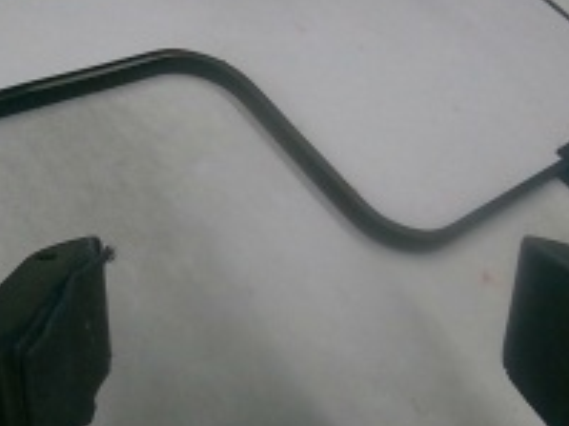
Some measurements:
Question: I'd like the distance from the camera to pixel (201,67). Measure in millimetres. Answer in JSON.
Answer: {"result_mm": 170}

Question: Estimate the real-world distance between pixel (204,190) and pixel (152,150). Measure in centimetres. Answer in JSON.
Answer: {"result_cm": 1.6}

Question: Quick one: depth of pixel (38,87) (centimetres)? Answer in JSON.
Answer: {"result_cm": 14.6}

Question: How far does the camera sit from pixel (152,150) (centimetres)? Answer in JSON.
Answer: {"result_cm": 15.1}

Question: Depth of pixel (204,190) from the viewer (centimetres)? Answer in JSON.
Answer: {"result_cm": 14.7}

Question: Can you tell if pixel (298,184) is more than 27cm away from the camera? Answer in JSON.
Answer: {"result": false}

